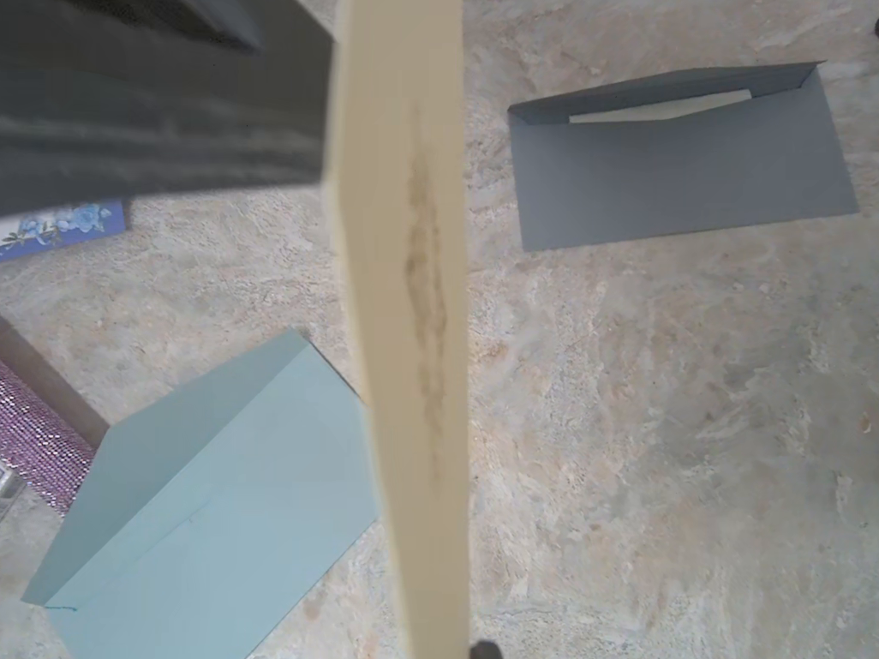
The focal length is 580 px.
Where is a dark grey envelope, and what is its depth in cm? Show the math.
Pixel: (732, 165)
Endpoints: (514, 172), (836, 133)
Size in pixels = √((836 − 514)² + (172 − 133)²) = 324 px
Real size ≈ 22.6 cm
Distance from the camera = focal length × real size ÷ size in pixels = 580 × 22.6 ÷ 324 = 40.5 cm
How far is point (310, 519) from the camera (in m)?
0.358
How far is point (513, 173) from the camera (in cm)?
42.0
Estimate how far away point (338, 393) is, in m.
0.380
